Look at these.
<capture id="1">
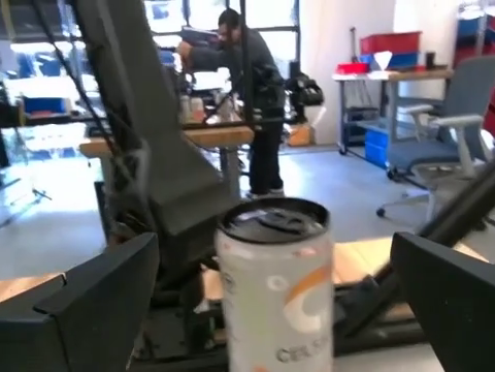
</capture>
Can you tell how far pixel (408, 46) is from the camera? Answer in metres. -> 3.36
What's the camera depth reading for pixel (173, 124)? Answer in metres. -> 0.23
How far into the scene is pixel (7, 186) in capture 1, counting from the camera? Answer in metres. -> 3.19
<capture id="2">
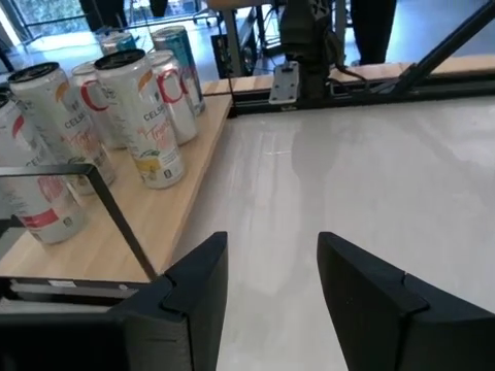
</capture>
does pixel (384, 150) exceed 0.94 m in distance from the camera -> No
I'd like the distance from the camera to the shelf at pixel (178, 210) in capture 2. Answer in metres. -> 0.38
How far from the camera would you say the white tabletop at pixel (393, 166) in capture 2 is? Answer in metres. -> 0.45
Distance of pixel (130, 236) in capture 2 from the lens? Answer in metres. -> 0.26
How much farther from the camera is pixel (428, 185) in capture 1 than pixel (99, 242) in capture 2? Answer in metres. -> 1.77
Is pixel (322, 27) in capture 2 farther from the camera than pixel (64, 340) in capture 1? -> Yes
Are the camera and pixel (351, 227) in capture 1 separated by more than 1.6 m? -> Yes
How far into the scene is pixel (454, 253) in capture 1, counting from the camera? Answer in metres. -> 0.09
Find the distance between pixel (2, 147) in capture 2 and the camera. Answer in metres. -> 0.29
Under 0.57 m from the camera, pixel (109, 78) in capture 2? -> Yes
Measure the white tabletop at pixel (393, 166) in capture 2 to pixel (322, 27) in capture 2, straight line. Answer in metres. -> 0.24
